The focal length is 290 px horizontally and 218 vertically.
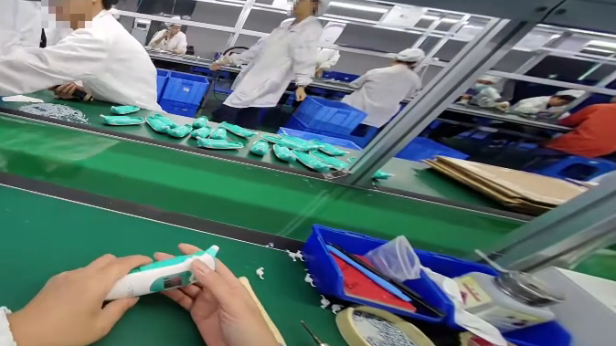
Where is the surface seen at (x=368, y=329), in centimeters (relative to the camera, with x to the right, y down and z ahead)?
(5.6, 23.2, 43.3)

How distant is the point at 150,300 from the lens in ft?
0.896

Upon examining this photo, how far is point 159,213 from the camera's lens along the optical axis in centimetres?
41.4

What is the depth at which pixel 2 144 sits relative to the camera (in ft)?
1.792

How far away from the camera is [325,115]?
354.1 centimetres

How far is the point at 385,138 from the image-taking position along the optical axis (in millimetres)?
842

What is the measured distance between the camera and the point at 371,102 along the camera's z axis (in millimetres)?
3946

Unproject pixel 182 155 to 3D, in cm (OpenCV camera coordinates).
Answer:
(-32.9, -7.1, 90.6)

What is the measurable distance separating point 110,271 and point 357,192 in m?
0.773

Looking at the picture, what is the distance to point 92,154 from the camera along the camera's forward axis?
34.59 inches

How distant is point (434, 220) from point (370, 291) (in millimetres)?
569

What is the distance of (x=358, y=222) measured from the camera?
0.904 metres

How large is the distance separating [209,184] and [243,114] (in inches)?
73.40

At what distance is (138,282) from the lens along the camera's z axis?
0.781 ft

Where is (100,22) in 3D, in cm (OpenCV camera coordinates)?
(-51.9, -61.1, 70.0)
